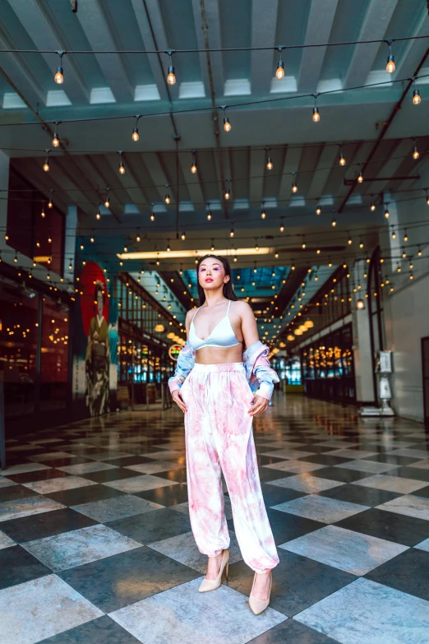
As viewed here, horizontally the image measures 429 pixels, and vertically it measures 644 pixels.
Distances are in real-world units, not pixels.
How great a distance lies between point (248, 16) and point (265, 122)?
5.26 feet

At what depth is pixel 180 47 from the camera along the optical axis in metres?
5.29

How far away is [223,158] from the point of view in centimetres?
795

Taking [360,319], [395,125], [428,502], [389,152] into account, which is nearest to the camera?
[428,502]

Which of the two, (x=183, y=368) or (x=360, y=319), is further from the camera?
(x=360, y=319)

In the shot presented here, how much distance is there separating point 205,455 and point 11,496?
2.34 m

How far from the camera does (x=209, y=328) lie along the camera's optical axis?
1.98m

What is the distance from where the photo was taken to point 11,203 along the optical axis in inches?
308

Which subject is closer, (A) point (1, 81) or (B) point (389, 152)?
(A) point (1, 81)

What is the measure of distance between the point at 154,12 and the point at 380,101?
10.5 feet

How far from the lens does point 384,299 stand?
36.4ft

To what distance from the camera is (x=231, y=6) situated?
478cm

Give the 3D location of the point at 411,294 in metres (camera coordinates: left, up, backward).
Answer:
(-4.10, 0.57, -9.22)

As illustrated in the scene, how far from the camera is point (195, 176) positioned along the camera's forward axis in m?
8.47

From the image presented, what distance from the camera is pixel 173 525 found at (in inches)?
107

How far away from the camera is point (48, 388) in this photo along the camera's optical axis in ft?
29.1

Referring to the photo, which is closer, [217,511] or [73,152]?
[217,511]

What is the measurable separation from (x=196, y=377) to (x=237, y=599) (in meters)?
0.90

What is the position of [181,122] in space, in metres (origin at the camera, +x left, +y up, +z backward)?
(0.48, 2.87, -6.37)

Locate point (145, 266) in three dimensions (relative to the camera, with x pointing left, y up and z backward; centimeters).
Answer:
(201, 161, -1292)

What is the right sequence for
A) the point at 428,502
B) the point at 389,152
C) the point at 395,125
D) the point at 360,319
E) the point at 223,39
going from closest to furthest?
the point at 428,502
the point at 223,39
the point at 395,125
the point at 389,152
the point at 360,319

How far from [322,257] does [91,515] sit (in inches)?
435

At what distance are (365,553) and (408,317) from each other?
7989 millimetres
